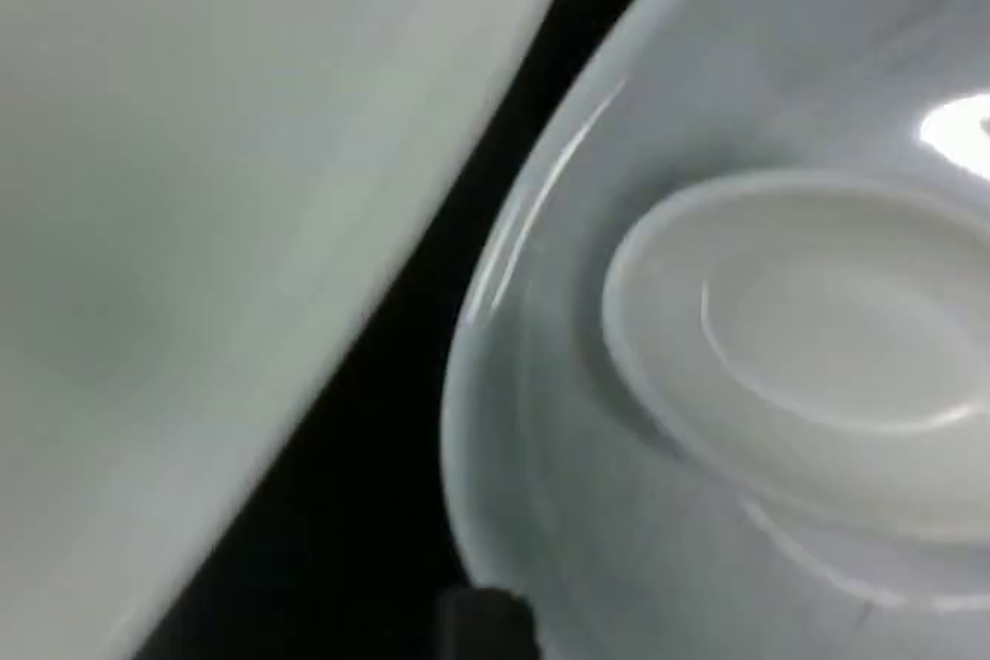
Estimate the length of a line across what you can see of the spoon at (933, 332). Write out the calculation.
Actual size ≈ 4.1 cm
Opposite edges: (894, 533), (959, 207)
Size in pixels = √((959 − 894)² + (533 − 207)²) = 332 px
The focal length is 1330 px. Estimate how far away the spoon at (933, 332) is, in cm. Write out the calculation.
Depth = focal length × actual size ÷ size in pixels = 1330 × 4.1 ÷ 332 = 16.4 cm
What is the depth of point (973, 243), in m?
0.160
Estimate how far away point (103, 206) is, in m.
0.161
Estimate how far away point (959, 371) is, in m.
0.162
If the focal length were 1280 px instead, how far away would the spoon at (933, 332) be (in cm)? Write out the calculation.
Depth = focal length × actual size ÷ size in pixels = 1280 × 4.1 ÷ 332 = 15.8 cm
